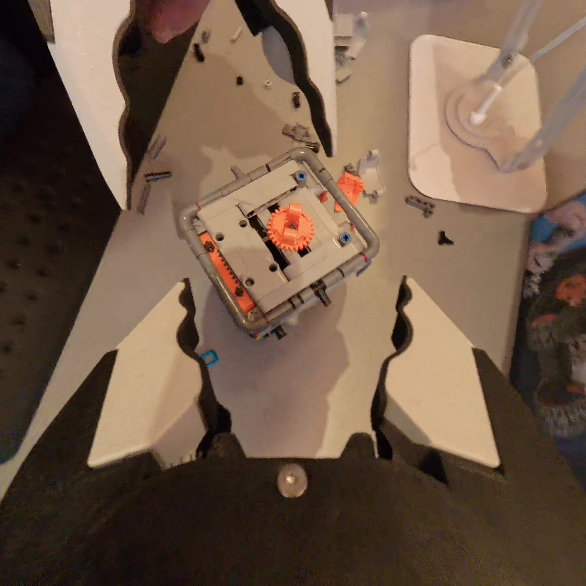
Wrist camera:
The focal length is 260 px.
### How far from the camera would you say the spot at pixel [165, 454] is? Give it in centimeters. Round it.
6

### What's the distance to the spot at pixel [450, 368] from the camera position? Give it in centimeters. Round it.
8

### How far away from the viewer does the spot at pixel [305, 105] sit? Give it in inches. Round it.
12

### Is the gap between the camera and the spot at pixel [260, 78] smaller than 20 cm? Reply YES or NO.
NO

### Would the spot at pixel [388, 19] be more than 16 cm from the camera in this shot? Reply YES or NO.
YES

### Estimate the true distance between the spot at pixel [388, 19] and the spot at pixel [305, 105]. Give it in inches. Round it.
7

